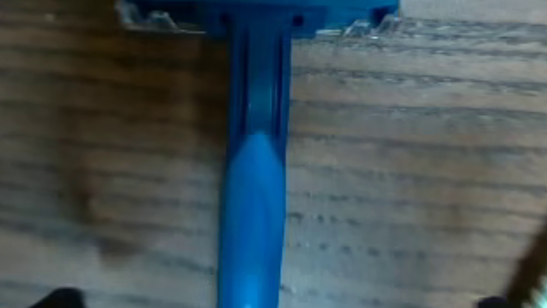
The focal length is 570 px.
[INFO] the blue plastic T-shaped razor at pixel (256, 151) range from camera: 3.3 in
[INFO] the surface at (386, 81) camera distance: 4.0 in
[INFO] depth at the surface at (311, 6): 3.4 in
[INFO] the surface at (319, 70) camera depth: 3.9 in
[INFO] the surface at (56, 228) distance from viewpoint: 4.3 in
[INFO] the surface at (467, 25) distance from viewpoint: 3.8 in
